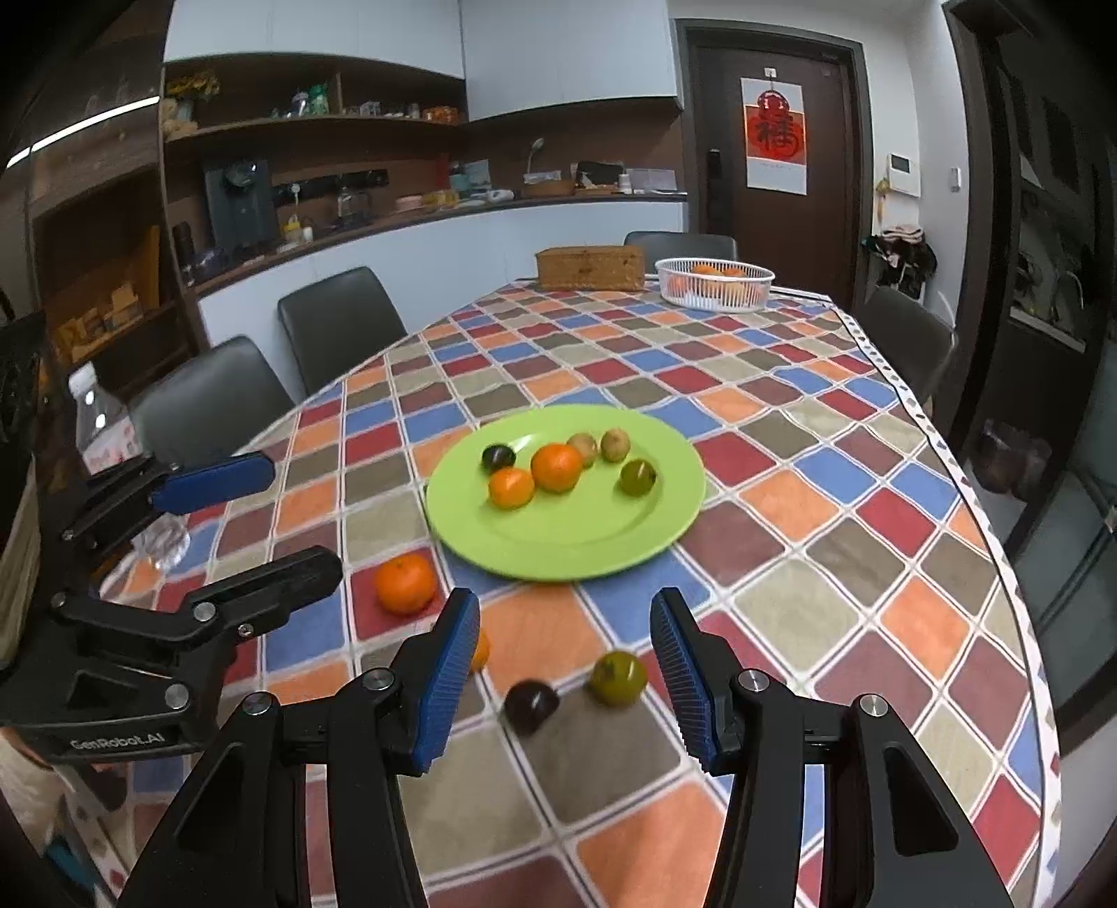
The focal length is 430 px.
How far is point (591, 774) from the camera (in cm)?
17.3
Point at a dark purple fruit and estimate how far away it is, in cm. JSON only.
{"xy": [529, 704], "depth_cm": 18.8}
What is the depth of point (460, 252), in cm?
159.4
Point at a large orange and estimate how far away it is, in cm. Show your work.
Pixel: (556, 464)
Edge pixels: (530, 468), (582, 468)
Size in pixels = 582 - 530 = 52 px
Actual size: about 3.9 cm
Distance from the camera = focal length * actual size / size in pixels = 430 * 3.9 / 52 = 32.2 cm
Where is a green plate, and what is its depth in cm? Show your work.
Pixel: (591, 531)
Edge pixels: (426, 493), (704, 493)
Size in pixels = 704 - 426 = 278 px
Actual size: about 21.3 cm
Distance from the camera = focal length * actual size / size in pixels = 430 * 21.3 / 278 = 32.9 cm
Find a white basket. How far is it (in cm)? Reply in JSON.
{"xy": [684, 288], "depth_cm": 75.1}
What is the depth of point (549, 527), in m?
0.31
